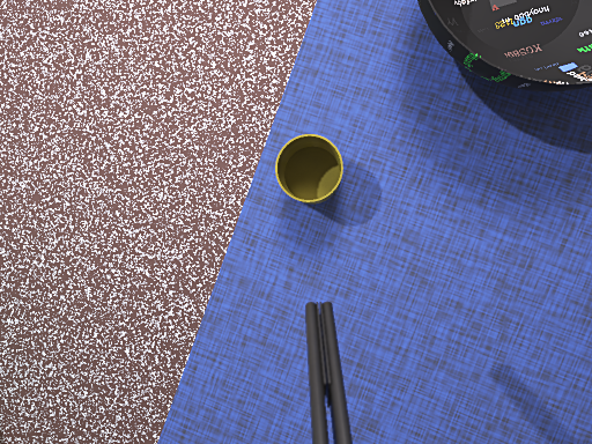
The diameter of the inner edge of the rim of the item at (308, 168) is 0.051 meters.
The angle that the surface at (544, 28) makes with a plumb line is 90 deg.
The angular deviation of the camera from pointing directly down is 6 deg.
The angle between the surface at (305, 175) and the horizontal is 0 deg.
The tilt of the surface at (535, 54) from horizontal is 31 deg.
